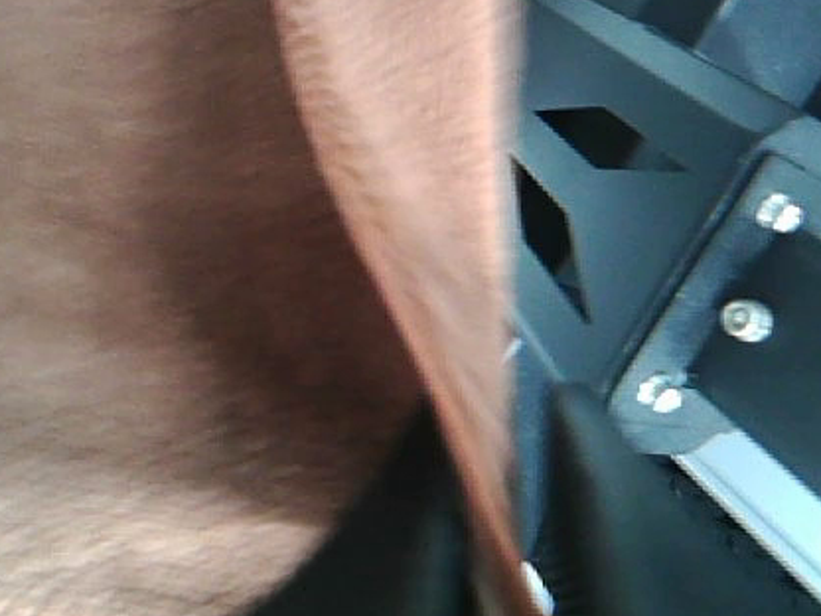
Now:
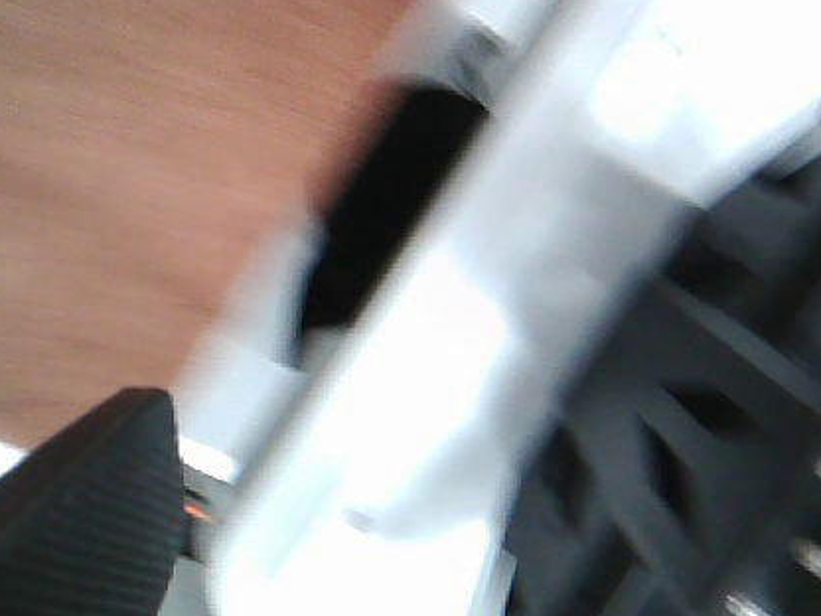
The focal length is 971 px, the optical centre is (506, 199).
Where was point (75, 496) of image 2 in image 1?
on the gripper
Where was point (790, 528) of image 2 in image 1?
[724, 295]
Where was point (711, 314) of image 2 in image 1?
[599, 17]
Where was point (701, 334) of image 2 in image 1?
[588, 45]
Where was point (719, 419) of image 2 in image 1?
[619, 156]
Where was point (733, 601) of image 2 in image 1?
[652, 395]
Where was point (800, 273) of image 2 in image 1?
out of view
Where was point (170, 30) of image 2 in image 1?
out of view
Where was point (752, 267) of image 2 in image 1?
out of view
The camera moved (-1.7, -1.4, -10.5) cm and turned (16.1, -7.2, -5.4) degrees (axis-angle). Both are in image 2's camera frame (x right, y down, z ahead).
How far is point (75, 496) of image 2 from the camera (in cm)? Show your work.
Same point in image 1: it moves with the camera, so can't triangulate
Estimated depth ≈ 9.1 cm
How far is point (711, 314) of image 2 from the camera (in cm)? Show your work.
Same point in image 1: (599, 17)
Lens distortion: small
Corrected for the turn = (599, 17) rotated by (-16.1, 7.2, 5.4) degrees = (727, 307)
Parallax in x = 727 - 711 = 16 px
Pixels from centre = 727 - 506 = 221 px
Depth = (focal length · move right - pixels from centre · move ahead) / parallax = (971 · (-1.7) - 221 · (-10.5)) / 16 = (-1650.7 - (-2320.5)) / 16 = 669.8 / 16 = 41.9 cm
